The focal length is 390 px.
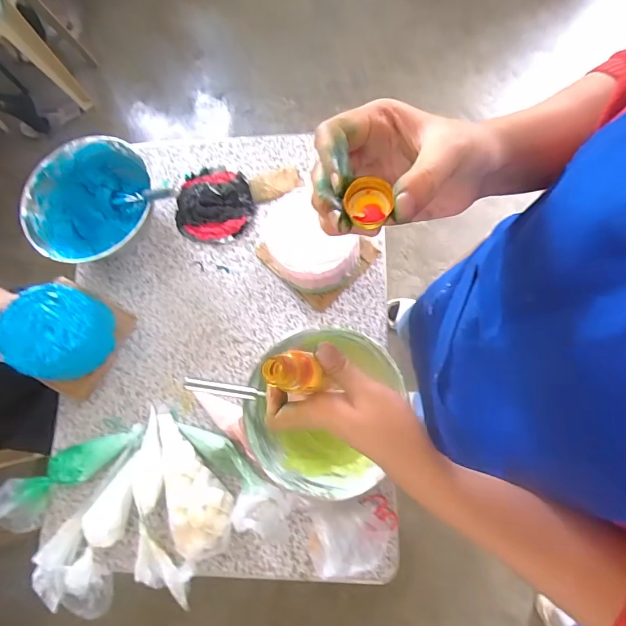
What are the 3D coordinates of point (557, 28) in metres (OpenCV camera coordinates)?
(1.142, -1.331, 1.840)

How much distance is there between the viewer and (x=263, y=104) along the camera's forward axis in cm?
160.7

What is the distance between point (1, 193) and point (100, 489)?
141.5 cm

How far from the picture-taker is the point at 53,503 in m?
0.687

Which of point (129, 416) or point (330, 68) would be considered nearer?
point (129, 416)

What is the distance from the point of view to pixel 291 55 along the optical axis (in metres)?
1.689

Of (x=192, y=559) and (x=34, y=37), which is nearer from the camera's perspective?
(x=192, y=559)

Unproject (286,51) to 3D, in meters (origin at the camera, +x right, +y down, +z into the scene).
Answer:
(-0.113, -1.119, 1.685)

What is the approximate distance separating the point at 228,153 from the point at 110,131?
126.3 cm

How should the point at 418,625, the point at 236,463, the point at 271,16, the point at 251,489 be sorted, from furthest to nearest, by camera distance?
the point at 271,16
the point at 418,625
the point at 236,463
the point at 251,489

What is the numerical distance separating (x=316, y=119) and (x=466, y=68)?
2.226ft

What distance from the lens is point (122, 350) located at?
73.2 cm

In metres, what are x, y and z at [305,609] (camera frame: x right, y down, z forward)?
(-0.024, 0.921, 1.222)

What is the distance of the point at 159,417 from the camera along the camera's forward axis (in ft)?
2.237

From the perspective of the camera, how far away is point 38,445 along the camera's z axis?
93.0cm

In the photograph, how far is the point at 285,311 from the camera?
2.362 ft

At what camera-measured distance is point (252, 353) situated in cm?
70.7

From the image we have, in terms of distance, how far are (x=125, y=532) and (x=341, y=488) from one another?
384mm

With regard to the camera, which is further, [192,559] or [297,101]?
[297,101]

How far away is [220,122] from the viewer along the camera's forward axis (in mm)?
1589

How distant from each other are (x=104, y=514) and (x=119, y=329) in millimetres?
313

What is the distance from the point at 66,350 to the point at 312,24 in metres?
1.776

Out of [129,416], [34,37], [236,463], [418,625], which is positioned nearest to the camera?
[236,463]
